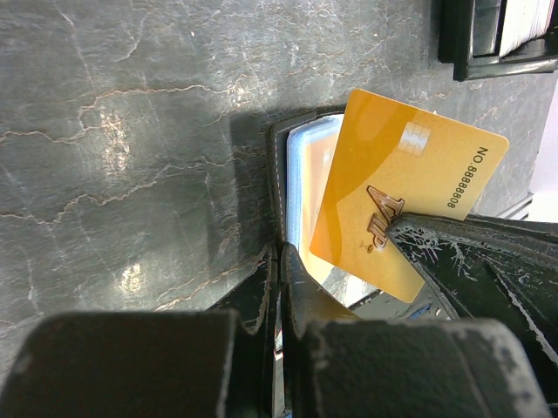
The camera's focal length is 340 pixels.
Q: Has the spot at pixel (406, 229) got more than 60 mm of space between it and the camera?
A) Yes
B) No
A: A
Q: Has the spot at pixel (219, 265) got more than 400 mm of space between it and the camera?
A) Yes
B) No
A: B
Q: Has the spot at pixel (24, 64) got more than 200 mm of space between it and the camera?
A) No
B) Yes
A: A
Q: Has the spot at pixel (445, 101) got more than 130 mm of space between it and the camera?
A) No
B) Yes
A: B
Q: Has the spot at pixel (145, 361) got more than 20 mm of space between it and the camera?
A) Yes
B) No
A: A
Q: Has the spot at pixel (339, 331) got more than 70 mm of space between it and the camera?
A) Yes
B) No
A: B
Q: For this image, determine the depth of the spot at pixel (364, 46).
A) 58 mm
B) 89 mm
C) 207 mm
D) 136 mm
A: C
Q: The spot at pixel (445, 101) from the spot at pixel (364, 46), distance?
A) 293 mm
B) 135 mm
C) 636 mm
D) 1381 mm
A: B
